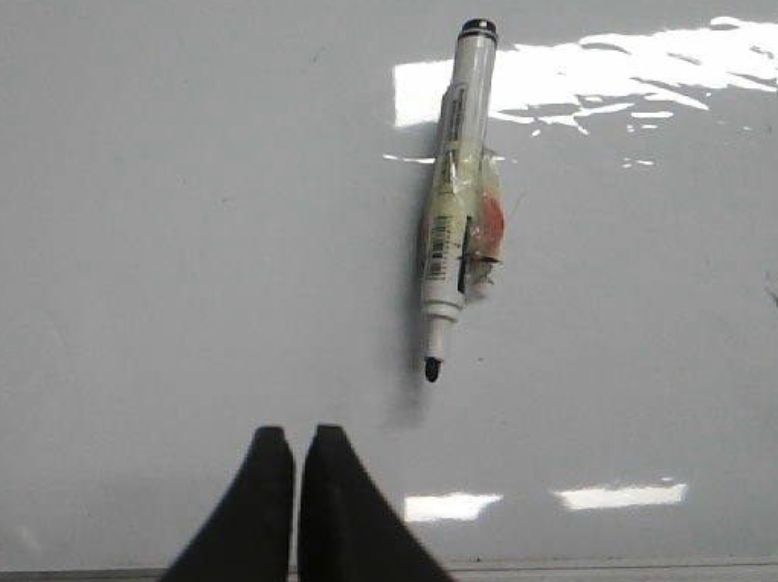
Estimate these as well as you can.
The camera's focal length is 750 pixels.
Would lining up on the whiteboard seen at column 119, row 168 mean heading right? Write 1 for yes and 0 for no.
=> 0
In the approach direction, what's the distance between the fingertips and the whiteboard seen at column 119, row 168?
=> 0.197 meters
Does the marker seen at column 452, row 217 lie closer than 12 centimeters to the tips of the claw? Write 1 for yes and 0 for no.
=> 0
